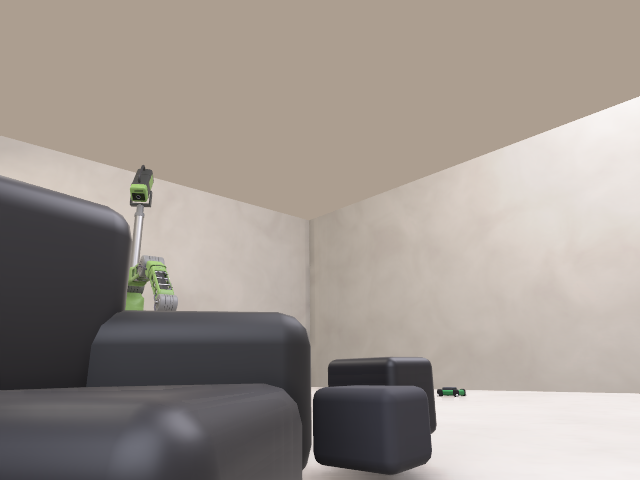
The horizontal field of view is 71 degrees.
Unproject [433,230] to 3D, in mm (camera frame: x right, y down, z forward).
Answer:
(882, -74, 3500)

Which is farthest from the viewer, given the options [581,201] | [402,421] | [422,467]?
[581,201]

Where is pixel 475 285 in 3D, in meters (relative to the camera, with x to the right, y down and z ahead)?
(1.090, 0.319, 3.157)

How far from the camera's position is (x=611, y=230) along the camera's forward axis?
102.13 inches

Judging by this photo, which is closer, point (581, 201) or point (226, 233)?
point (581, 201)

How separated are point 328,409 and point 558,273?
2.89m

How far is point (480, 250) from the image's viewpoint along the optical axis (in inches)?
125.06

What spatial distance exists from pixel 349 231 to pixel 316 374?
4.462 feet

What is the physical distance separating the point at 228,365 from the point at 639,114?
10.354 feet

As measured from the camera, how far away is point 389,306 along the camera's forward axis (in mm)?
3685

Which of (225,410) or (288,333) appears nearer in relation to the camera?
(225,410)

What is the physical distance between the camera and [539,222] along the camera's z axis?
2.91m

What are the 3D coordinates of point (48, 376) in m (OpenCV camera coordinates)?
(-0.093, 0.047, 0.155)

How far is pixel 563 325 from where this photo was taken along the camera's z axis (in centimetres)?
269.2

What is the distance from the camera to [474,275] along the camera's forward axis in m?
3.18

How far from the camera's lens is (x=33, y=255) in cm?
15.7

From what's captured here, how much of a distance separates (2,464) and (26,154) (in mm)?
3542

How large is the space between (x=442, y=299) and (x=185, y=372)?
130.86 inches

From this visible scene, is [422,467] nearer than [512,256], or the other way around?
[422,467]

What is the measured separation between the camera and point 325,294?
14.026 ft

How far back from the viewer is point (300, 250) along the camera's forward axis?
448.6cm

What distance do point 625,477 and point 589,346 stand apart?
8.624ft

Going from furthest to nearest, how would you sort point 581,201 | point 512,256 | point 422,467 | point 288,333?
point 512,256, point 581,201, point 422,467, point 288,333
